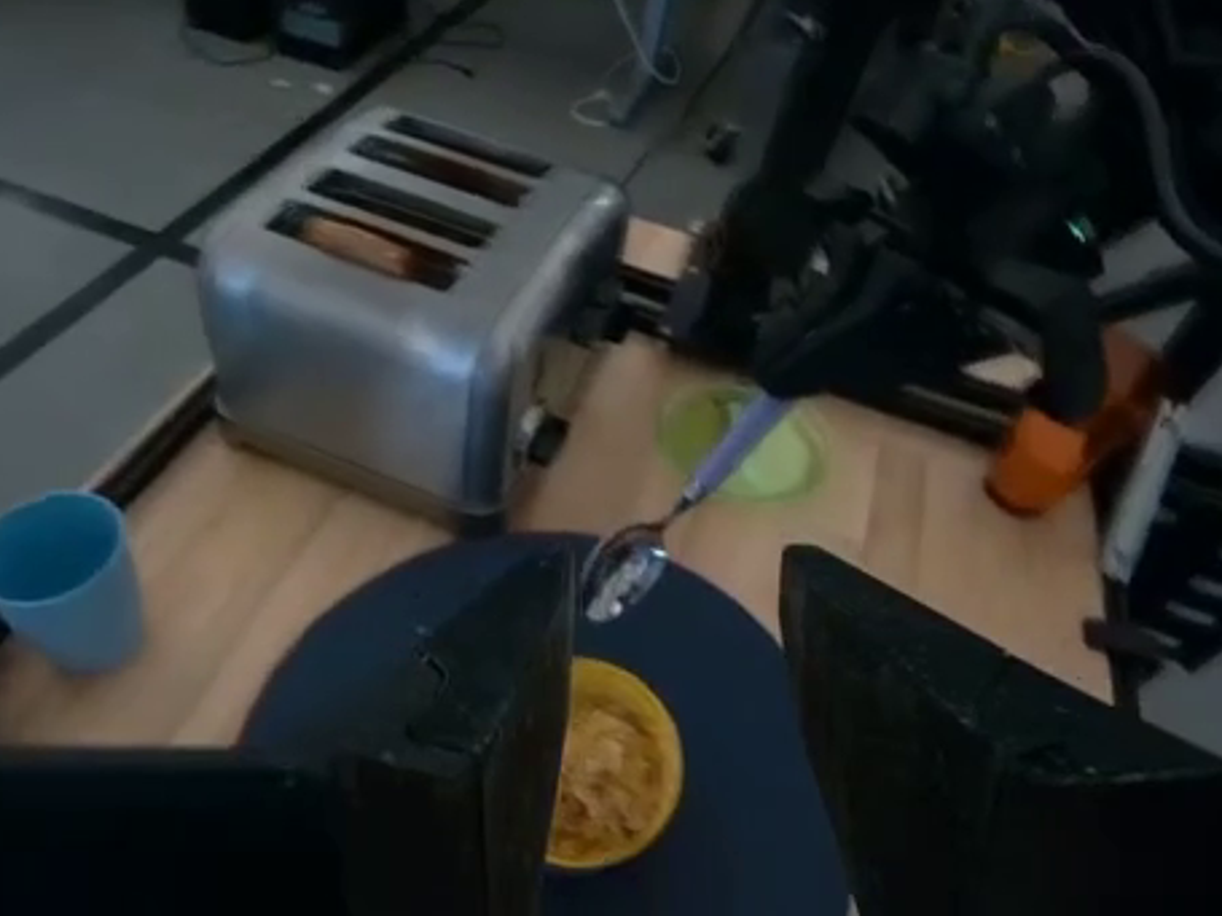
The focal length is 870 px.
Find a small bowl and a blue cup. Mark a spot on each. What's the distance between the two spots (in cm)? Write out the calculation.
Small bowl: at (600, 678), depth ≈ 53.8 cm
Blue cup: at (52, 570), depth ≈ 52.0 cm
Offset in the image plane ≈ 33.8 cm
Depth offset = 53.8 − 52.0 = 1.8 cm
Straight-line distance = √(offset in the image plane² + depth offset²) = √(33.8² + 1.8²) = 33.8 cm
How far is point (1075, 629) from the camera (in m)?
0.684
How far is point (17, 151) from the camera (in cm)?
237.4
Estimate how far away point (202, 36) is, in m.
2.977
